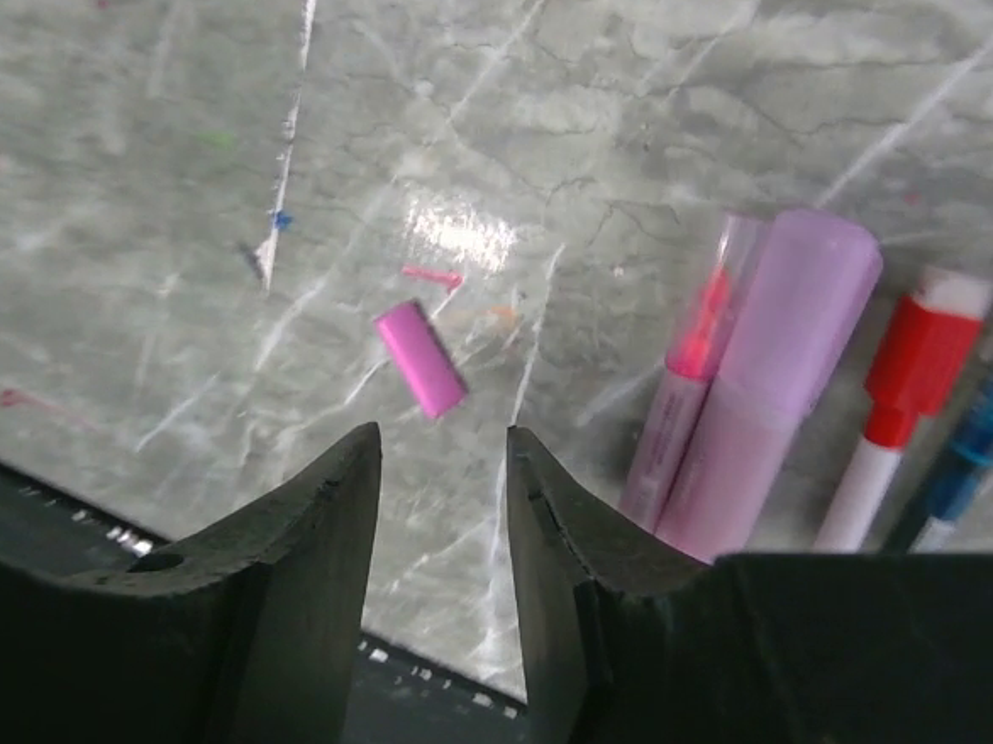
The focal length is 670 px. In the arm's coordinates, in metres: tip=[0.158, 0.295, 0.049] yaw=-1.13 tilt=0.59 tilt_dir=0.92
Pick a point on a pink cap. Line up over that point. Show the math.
Pink cap: pixel (407, 334)
Spot straight below the gripper: (487, 380)
Gap right in the image ≈ -0.021 m
Gap up in the image ≈ 0.014 m
Image right, in the arm's axes = (cos(yaw), sin(yaw)) = (cos(-1.13), sin(-1.13)) = (0.427, -0.904)
Image up, in the arm's axes = (-sin(yaw), cos(yaw)) = (0.904, 0.427)
Move = gap right × image right + gap up × image up = -0.021 × (0.427, -0.904) + 0.014 × (0.904, 0.427) = (0.004, 0.025) m
Target = tip + move = (0.158, 0.295) + (0.004, 0.025) = (0.162, 0.320) m
Distance to move = √(0.004² + 0.025²) = 0.025 m
Lined up before the move (within 0.02 m)? 0.025 ≥ 0.02, so no
